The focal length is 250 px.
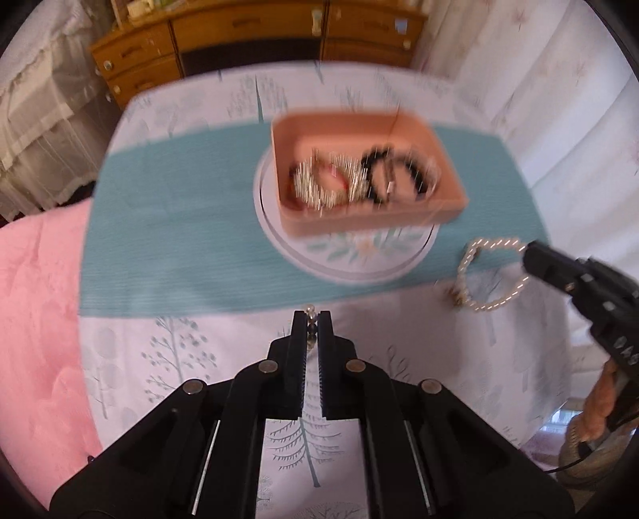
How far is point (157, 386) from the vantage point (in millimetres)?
168

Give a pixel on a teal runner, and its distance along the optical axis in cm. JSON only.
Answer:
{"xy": [180, 240], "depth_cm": 21.8}

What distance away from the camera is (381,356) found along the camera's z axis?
196 millimetres

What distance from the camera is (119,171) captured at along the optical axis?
0.241 meters

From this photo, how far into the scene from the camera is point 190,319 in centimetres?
19.4

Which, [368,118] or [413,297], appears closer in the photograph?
[413,297]

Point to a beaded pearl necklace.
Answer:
[312,331]

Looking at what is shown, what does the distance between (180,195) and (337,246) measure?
0.579 ft

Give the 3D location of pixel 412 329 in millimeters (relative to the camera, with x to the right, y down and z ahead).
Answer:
(92, 73, 206)

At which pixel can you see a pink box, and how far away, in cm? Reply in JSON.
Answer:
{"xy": [372, 218], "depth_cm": 20.4}

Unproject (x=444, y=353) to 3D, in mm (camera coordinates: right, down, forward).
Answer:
(128, 100, 199)

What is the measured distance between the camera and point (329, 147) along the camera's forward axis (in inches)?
10.52

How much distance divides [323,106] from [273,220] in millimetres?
190

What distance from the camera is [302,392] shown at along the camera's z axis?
7.1 centimetres

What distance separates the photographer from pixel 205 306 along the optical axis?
20.0 centimetres

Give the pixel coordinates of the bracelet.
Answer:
[495,276]

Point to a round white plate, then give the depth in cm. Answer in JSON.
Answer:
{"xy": [352, 260], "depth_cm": 22.5}

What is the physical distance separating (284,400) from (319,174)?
22.1cm

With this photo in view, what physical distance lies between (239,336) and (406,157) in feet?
0.822

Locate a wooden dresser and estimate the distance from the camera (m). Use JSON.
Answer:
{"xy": [256, 44], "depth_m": 0.586}

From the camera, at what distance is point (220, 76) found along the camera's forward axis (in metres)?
0.317

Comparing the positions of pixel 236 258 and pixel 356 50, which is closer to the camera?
pixel 236 258
